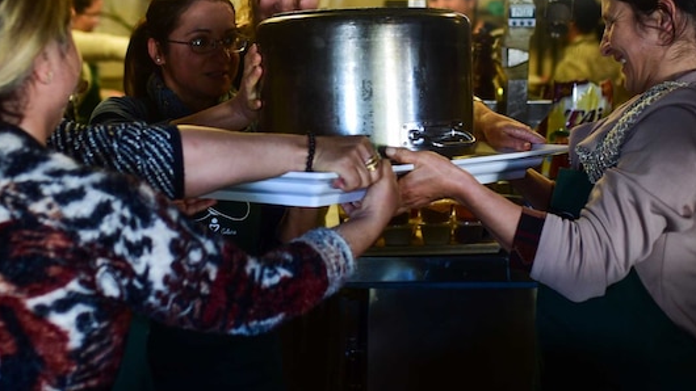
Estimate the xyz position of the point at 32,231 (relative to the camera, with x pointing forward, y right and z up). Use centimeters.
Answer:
(168, -45, -5)

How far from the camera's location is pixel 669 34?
2.41m

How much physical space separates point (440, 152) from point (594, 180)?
0.39 meters

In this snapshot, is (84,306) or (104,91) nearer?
(84,306)

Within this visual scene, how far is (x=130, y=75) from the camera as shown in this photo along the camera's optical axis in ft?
10.1

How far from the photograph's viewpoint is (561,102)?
13.9 feet

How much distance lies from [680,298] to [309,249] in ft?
2.92

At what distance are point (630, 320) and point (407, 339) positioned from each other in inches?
41.5

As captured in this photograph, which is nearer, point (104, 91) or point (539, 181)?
point (539, 181)

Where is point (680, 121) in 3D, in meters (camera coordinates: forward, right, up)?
(2.29, 0.67, 0.15)

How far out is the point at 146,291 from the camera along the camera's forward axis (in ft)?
5.69

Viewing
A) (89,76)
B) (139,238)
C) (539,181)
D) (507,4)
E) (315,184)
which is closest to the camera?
(139,238)

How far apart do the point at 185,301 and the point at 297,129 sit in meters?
0.66

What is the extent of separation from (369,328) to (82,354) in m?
1.71

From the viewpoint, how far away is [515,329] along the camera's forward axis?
11.5 feet

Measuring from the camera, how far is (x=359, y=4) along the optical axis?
302 inches

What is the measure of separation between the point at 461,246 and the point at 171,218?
1651mm

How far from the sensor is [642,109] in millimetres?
2354

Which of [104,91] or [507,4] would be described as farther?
[104,91]

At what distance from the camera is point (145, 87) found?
10.0 ft

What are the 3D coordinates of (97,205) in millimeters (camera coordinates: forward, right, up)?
(1703, -365, -14)

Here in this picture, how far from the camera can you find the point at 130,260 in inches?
67.5

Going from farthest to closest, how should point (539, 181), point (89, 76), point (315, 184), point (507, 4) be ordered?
point (89, 76) > point (507, 4) > point (539, 181) > point (315, 184)
